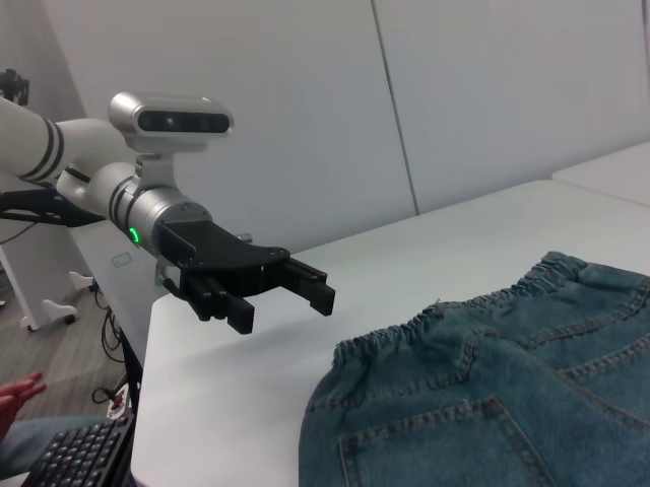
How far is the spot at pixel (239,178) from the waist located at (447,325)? Around 0.414m.
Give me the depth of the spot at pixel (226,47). Around 0.766m.
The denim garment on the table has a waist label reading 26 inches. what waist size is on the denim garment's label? The label says 26 inches.
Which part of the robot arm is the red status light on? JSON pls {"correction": "the lit status light is green, not red", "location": "on the wrist, just behind the black gripper"}
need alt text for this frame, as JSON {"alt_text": "A white and silver robot arm with a black gripper and a mounted camera reaches over a white table where a blue denim garment with an elastic waist is laid out."}
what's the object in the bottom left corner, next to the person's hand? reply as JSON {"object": "black keyboard"}
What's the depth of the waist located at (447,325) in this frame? Around 0.514m.
